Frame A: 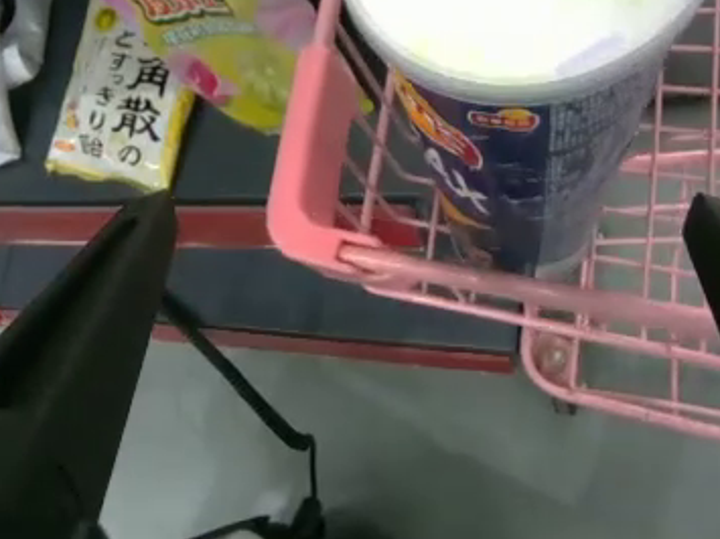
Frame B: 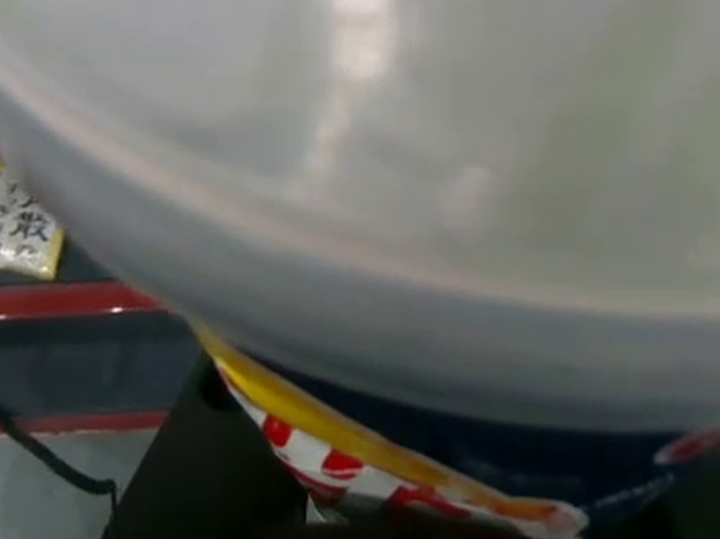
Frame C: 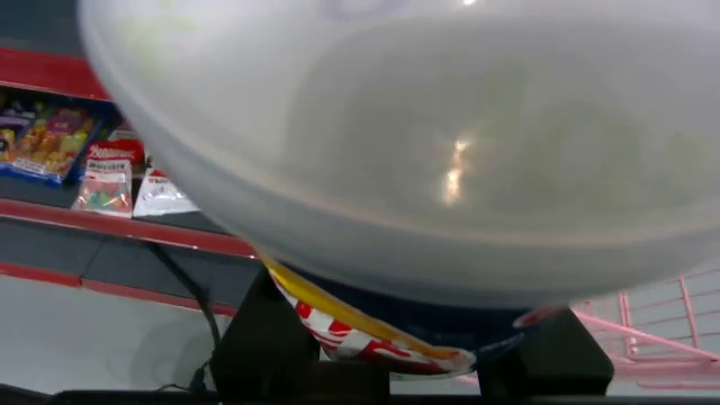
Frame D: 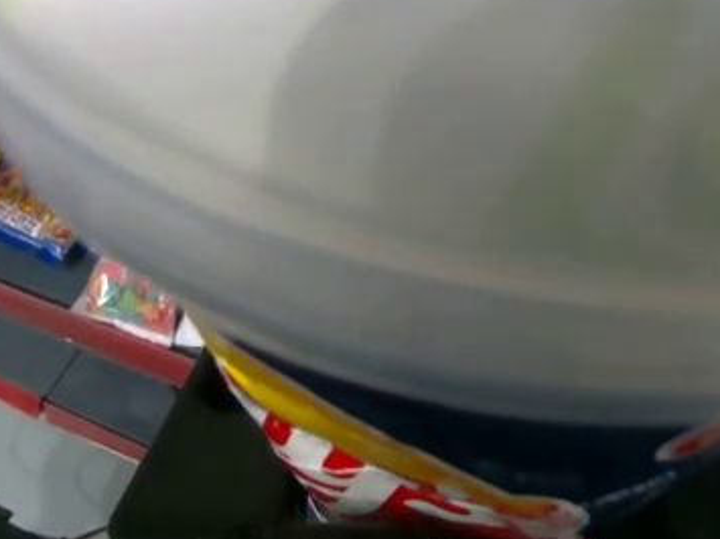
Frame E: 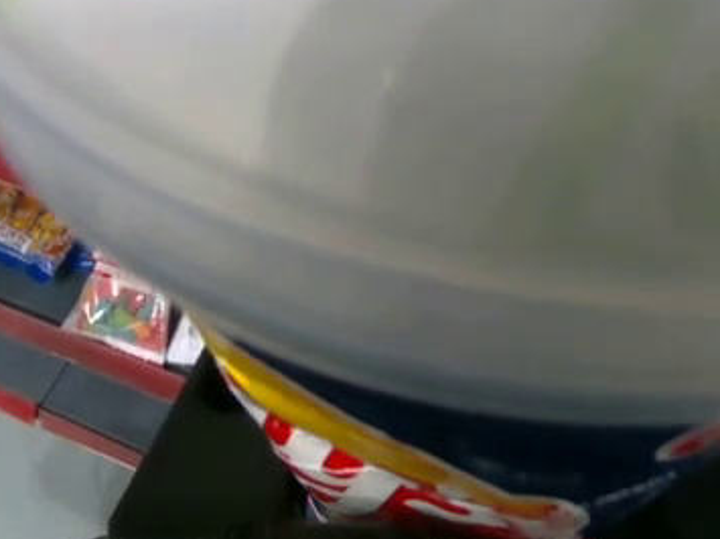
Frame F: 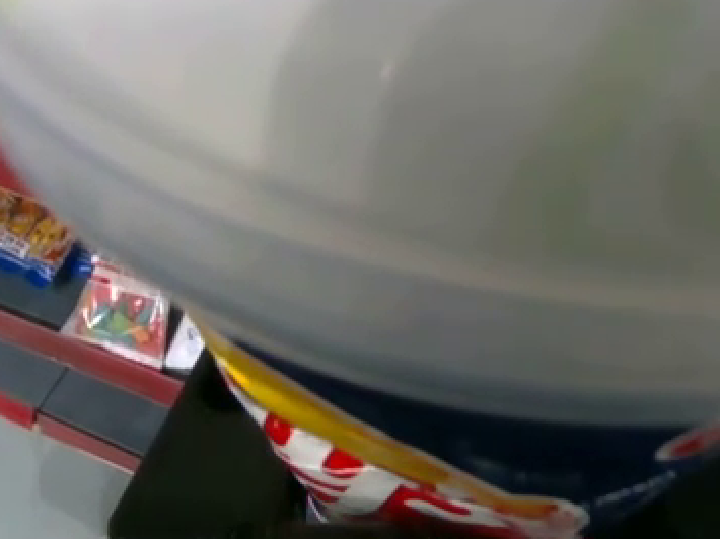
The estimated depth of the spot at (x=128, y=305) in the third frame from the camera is 114.0 cm.
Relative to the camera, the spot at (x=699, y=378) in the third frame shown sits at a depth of 43.1 cm.
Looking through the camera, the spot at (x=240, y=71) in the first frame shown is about 42.5 cm away.
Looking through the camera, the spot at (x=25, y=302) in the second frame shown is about 78.6 cm away.
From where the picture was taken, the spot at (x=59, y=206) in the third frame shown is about 75.6 cm away.
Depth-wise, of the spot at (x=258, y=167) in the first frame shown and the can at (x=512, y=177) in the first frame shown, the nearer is the can at (x=512, y=177) in the first frame shown.
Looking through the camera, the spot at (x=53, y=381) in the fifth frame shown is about 115.6 cm away.
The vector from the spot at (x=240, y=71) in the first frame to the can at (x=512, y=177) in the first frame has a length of 31.6 cm.
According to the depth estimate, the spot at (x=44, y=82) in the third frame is 38.7 cm from the camera.
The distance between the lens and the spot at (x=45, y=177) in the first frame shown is 57.3 cm.
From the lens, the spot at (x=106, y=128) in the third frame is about 83.4 cm away.
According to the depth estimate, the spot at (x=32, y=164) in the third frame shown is 76.9 cm from the camera.
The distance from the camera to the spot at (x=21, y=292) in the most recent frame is 77.4 cm.
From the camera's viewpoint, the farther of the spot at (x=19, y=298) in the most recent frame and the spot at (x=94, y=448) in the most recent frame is the spot at (x=94, y=448) in the most recent frame.
